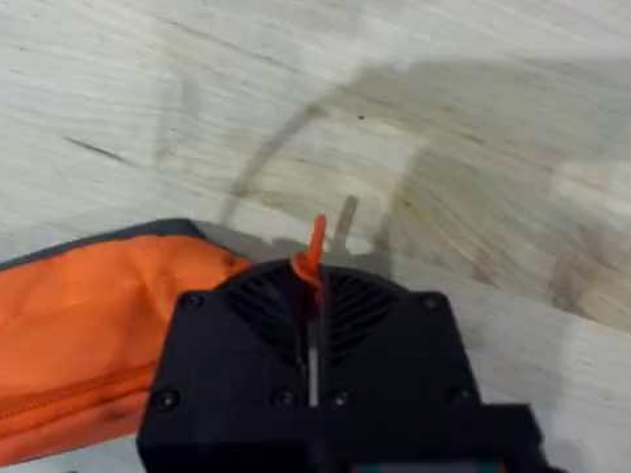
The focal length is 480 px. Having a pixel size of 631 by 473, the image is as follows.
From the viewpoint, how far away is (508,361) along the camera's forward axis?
218mm

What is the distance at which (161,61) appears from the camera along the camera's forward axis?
214 millimetres

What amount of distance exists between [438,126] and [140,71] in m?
0.135

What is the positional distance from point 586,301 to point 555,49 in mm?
106

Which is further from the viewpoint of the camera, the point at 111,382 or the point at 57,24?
the point at 57,24

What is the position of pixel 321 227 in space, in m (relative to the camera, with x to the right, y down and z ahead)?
(0.003, -0.004, 0.212)

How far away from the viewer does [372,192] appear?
212mm

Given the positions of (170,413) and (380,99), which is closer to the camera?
(170,413)

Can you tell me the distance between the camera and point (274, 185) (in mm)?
217

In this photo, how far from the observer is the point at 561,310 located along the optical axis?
211mm

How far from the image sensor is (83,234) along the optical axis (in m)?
0.235

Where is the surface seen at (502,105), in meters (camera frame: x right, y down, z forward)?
(0.077, -0.054, 0.199)

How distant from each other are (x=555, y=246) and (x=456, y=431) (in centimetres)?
12.6

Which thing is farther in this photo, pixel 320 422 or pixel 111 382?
pixel 111 382

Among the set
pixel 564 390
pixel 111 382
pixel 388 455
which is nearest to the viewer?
pixel 388 455

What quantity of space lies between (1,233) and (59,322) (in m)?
0.098

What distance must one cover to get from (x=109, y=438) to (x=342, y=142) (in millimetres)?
155

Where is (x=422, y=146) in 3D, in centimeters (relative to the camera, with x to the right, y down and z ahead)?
(4.6, -3.9, 20.6)

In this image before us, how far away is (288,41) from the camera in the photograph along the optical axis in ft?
0.673

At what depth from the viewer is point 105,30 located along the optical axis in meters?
0.215

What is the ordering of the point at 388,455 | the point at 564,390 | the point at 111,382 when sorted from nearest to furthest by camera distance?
the point at 388,455 → the point at 111,382 → the point at 564,390

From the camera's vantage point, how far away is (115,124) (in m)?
0.222
